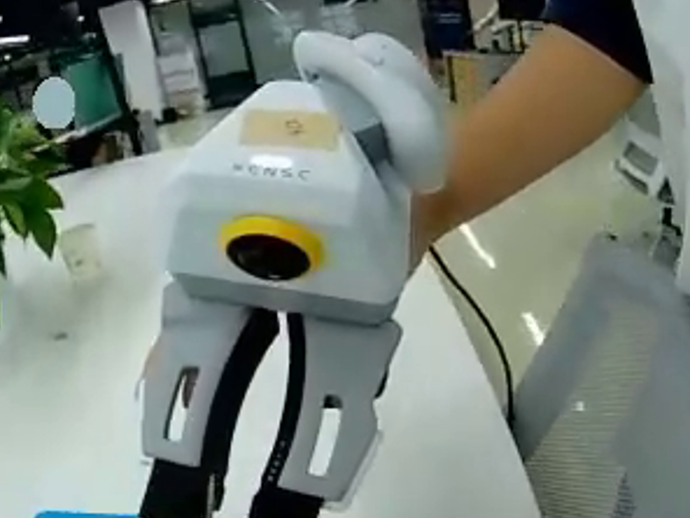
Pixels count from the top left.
the surface at x=129, y=423 depth estimate ... 15.8 in
the surface at x=229, y=227 → the surface at x=313, y=197 length ... 0.9 in
the surface at x=108, y=206 observed depth ... 42.5 in
lens-to-surface at x=532, y=297 distance ... 80.3 in
the surface at x=245, y=22 depth estimate ... 232.2 in
nearer the camera, the surface at x=238, y=3 or the surface at x=313, y=197 ... the surface at x=313, y=197
the surface at x=229, y=227 distance from viewpoint ... 4.8 in
real distance the surface at x=532, y=297 to the surface at x=129, y=423 ... 76.1 in
